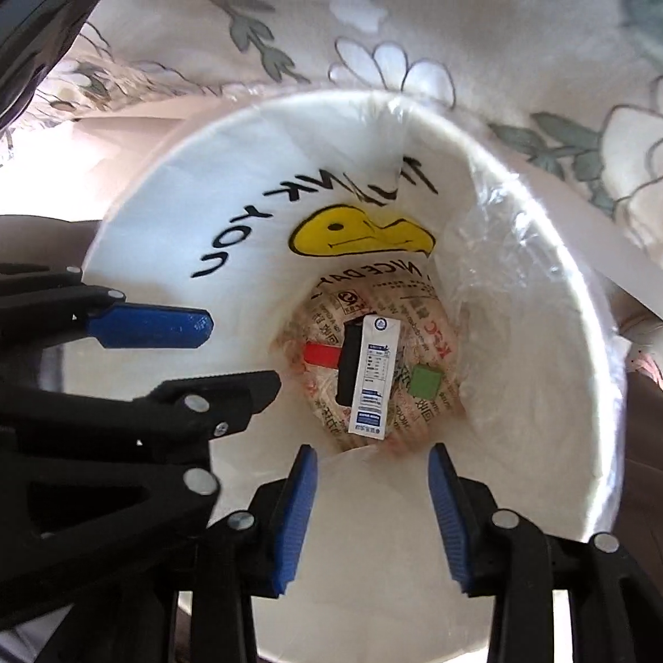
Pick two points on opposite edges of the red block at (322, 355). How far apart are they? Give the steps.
Actual size ≈ 4.2 cm
Edges: (303, 352), (339, 358)
Size in pixels = √((339 - 303)² + (358 - 352)²) = 36 px
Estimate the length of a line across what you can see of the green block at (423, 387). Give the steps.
Actual size ≈ 3.5 cm
Edges: (420, 399), (429, 366)
Size in pixels = √((429 - 420)² + (399 - 366)²) = 34 px
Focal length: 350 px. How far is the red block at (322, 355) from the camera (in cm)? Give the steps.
Depth = focal length × actual size / size in pixels = 350 × 4.2 / 36 = 40.8 cm
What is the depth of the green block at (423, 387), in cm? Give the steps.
Depth = focal length × actual size / size in pixels = 350 × 3.5 / 34 = 36.0 cm
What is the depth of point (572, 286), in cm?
8.1
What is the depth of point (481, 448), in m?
0.223
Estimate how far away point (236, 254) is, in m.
0.213
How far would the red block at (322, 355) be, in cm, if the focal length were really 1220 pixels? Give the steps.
Depth = focal length × actual size / size in pixels = 1220 × 4.2 / 36 = 142.3 cm
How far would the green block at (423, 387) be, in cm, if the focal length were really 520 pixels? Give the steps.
Depth = focal length × actual size / size in pixels = 520 × 3.5 / 34 = 53.5 cm
